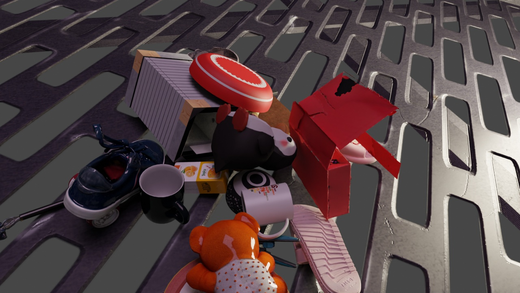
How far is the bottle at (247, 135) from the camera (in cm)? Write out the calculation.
Endpoints: (243, 108), (245, 169)
Physical size: about 14.6 cm
Apparent size = sqrt((245 - 243)^2 + (169 - 108)^2) = 61 px
Focal length: about 370 px
Distance from the camera = focal length * physical size / apparent size = 370 * 14.6 / 61 = 88.6 cm
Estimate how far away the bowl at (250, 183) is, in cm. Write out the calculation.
Endpoints: (228, 206), (267, 173)
Physical size: about 11.2 cm
Apparent size = sqrt((267 - 228)^2 + (206 - 173)^2) = 51 px
Distance from the camera = focal length * physical size / apparent size = 370 * 11.2 / 51 = 81.3 cm
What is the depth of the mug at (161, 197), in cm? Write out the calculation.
Endpoints: (164, 164), (164, 223)
Physical size: about 11.7 cm
Apparent size = 223 - 164 = 59 px
Distance from the camera = focal length * physical size / apparent size = 370 * 11.7 / 59 = 73.4 cm
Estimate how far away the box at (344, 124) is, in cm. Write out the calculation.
Endpoints: (340, 73), (339, 216)
Physical size: about 29.5 cm
Apparent size = sqrt((340 - 339)^2 + (216 - 73)^2) = 143 px
Distance from the camera = focal length * physical size / apparent size = 370 * 29.5 / 143 = 76.3 cm
